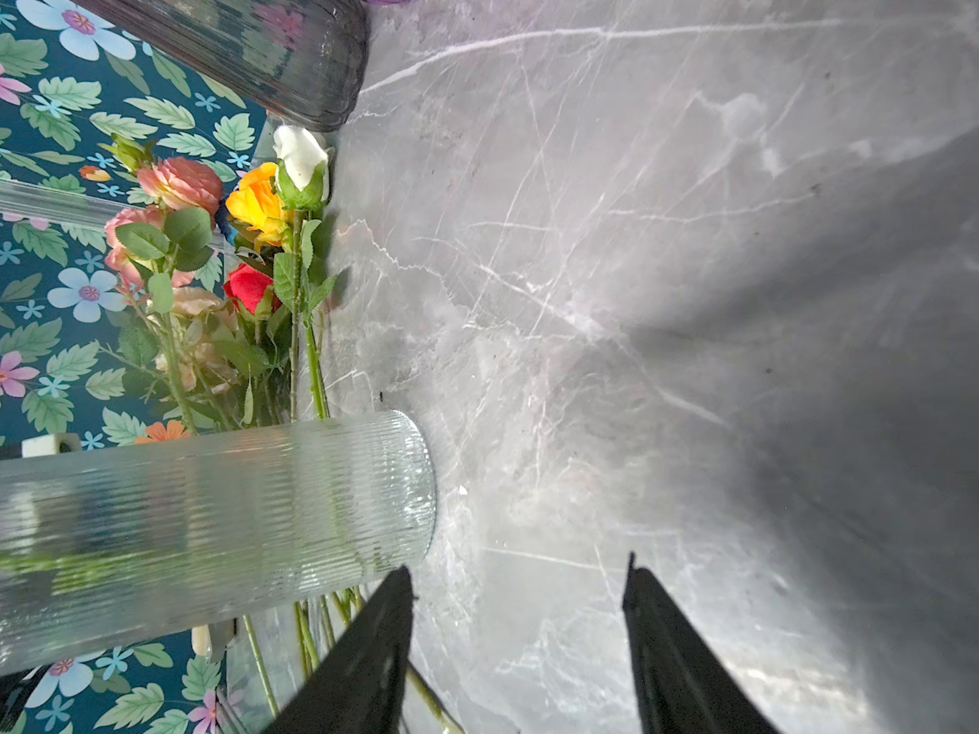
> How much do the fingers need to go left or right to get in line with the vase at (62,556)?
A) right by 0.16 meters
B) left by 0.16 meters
B)
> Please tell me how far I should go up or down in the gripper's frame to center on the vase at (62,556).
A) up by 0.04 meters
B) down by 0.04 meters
B)
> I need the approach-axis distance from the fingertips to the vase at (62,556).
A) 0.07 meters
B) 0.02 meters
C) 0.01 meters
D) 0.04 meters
D)
